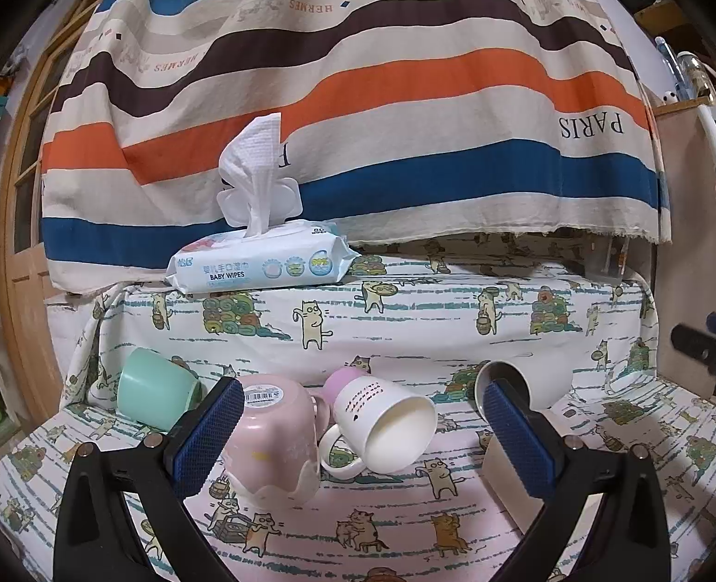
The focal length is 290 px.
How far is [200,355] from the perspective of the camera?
0.31 metres

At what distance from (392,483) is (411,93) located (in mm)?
433

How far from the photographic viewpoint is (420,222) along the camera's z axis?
0.36 metres

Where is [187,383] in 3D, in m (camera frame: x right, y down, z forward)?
(-0.203, 0.109, 0.283)

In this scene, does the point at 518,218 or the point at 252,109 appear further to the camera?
the point at 252,109

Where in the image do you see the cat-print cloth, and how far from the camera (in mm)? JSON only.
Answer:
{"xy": [409, 312], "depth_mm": 303}

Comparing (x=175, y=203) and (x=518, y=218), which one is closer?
(x=518, y=218)

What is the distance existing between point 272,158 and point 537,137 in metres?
0.31

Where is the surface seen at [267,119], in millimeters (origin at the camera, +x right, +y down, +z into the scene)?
(-100, -190, 263)

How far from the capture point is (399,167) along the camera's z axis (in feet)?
1.09

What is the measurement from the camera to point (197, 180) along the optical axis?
324 millimetres

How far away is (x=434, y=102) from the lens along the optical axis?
29.8 cm

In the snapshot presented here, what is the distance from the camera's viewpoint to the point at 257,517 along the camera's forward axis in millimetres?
160

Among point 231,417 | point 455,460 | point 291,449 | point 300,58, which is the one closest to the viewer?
point 231,417

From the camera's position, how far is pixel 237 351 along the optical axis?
1.012ft

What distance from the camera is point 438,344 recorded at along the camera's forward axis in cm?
30.3

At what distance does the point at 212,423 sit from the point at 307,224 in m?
0.27

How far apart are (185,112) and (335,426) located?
0.43m
